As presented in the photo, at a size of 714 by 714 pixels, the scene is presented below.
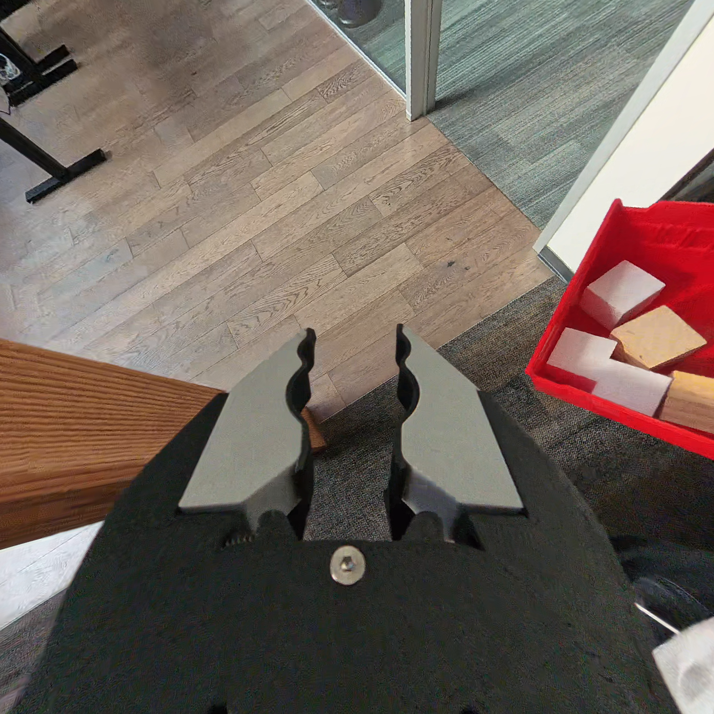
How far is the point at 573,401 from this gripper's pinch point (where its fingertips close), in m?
0.294

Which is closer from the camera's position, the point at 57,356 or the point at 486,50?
the point at 57,356

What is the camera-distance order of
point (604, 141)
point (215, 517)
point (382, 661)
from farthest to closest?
point (604, 141) > point (215, 517) > point (382, 661)

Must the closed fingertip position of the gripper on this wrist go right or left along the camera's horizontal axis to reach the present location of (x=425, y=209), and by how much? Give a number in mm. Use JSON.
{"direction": "right", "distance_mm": 315}

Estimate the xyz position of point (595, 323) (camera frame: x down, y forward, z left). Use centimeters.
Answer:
(-4.1, 36.9, -29.4)

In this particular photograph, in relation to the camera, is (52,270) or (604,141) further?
(52,270)

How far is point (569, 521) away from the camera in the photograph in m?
0.060

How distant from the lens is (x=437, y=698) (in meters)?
0.038

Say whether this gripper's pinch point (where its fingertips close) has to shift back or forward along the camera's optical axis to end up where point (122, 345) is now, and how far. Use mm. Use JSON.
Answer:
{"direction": "forward", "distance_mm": 1353}

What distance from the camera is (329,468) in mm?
1180

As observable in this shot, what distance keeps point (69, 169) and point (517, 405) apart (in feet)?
9.276

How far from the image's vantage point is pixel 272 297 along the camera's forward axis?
1.414 meters

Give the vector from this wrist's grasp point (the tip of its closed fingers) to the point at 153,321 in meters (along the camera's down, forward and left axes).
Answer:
(-0.166, 1.355, 1.025)

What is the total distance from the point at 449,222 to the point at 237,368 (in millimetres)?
1157

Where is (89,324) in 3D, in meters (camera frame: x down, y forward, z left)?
(-0.171, 1.578, 1.410)

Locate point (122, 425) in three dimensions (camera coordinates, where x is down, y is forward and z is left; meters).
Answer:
(0.090, 0.392, 0.307)

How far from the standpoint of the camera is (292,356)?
4.37 inches

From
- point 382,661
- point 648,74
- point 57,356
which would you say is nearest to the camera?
point 382,661

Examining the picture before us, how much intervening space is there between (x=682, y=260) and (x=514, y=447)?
1.357ft

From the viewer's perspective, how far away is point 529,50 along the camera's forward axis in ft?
4.913

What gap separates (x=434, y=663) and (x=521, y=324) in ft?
4.326

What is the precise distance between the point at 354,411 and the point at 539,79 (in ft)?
5.940

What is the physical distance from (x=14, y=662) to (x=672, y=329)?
2.296m

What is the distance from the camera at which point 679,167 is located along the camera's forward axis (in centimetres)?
68.5

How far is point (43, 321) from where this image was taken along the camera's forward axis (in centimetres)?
164.0

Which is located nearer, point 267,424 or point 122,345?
point 267,424

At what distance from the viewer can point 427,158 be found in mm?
1446
